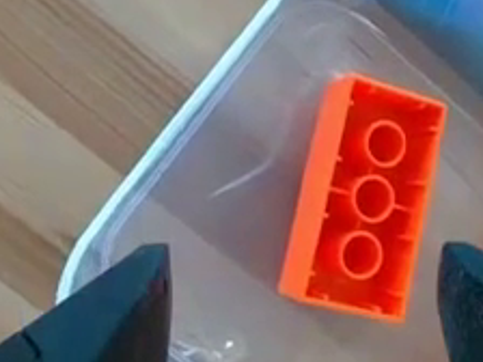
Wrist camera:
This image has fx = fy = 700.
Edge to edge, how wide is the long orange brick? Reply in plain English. Close to 3.6 cm.
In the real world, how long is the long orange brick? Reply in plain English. It measures roughly 6.5 cm.
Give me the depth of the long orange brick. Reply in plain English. Close to 20.3 cm.
